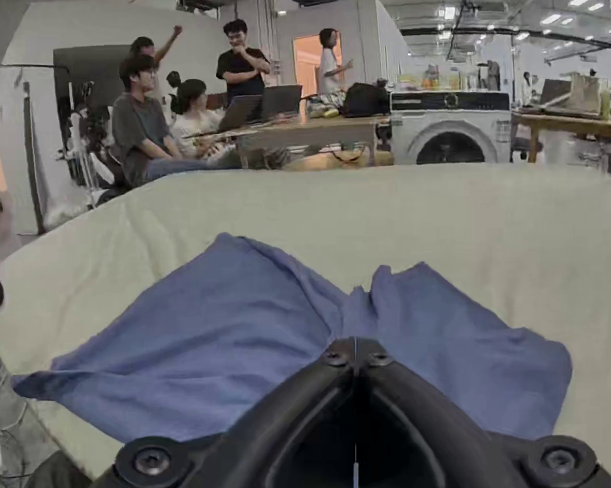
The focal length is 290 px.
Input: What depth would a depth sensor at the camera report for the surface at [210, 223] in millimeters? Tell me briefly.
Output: 720 millimeters.
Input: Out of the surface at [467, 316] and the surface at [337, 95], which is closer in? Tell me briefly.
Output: The surface at [467, 316], it seems.
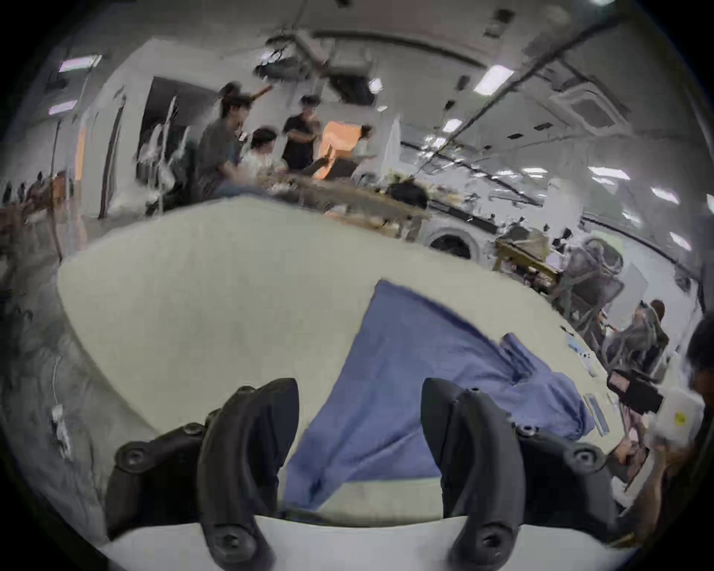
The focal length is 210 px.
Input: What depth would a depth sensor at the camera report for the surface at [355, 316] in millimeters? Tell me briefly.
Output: 352 millimeters.
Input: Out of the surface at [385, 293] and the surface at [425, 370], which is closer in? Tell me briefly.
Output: The surface at [425, 370], it seems.
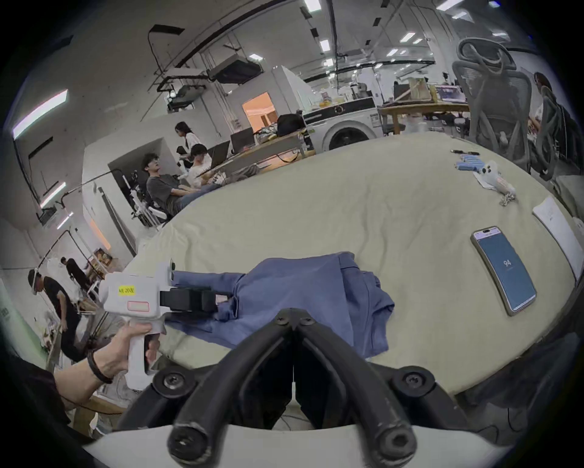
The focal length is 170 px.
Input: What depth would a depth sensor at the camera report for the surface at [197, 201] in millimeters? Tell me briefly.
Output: 1282 millimeters.
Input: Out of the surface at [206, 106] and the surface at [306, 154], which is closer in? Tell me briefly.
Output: The surface at [306, 154], it seems.
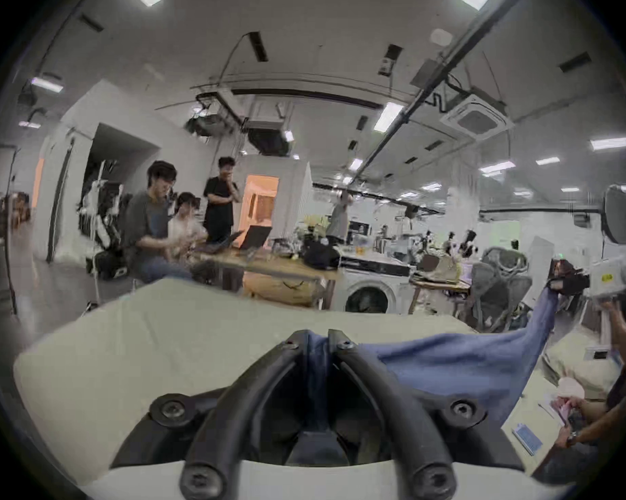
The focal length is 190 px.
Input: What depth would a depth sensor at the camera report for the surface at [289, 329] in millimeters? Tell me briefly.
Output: 844 millimeters.
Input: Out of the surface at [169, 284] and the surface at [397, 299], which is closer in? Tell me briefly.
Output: The surface at [169, 284], it seems.
